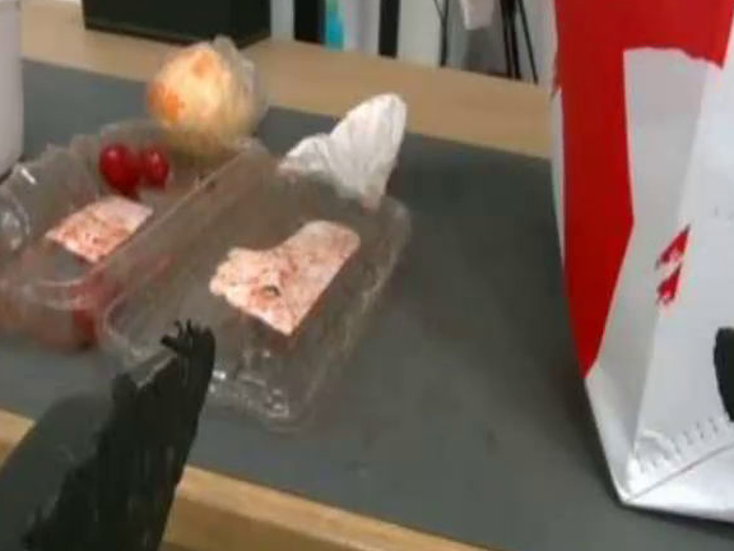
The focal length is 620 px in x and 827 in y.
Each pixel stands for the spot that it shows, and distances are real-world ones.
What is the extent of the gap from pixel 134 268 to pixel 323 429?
125mm

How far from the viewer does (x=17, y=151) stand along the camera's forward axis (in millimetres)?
472

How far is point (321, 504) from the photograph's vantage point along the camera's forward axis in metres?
0.252

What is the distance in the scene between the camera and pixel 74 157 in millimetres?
402

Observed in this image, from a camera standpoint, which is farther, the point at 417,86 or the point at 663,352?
the point at 417,86

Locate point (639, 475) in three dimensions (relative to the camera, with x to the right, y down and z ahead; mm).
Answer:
(114, 62, 247)

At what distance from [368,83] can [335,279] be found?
0.404m

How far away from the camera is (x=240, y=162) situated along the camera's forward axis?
1.396ft

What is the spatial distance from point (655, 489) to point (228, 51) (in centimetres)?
41.0

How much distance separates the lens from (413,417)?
0.293 meters

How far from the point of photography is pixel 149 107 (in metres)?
0.513

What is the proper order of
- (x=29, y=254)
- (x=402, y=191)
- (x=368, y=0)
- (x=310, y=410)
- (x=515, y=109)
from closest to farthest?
(x=310, y=410), (x=29, y=254), (x=402, y=191), (x=515, y=109), (x=368, y=0)

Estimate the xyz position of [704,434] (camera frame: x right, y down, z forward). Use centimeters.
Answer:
(13.5, 4.7, 23.4)

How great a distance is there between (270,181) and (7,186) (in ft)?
0.510

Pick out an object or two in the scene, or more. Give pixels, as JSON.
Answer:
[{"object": "clear plastic tray", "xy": [167, 259]}]

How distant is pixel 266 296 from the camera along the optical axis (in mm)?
330

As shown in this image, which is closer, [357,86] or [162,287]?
[162,287]

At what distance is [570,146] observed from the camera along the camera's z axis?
0.902 feet
